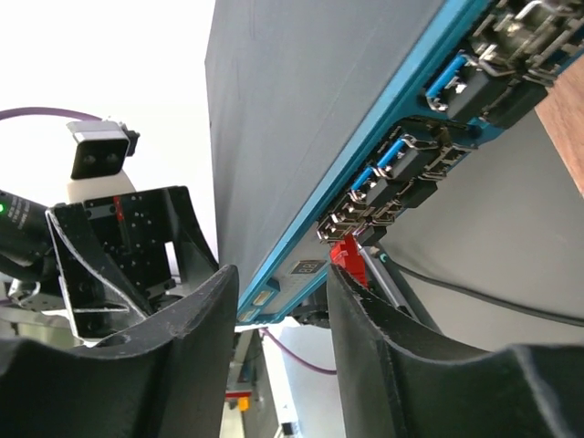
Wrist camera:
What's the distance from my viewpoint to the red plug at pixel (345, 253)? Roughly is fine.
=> 15 centimetres.
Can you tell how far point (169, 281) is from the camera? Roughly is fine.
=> 32 centimetres.
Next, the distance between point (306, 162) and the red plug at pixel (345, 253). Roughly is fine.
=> 4 centimetres.
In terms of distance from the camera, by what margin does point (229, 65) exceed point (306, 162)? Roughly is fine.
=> 13 centimetres.
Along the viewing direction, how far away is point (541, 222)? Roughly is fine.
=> 35 centimetres.
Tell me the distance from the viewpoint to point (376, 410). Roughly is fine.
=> 7 centimetres.
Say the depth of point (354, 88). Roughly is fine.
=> 10 centimetres.
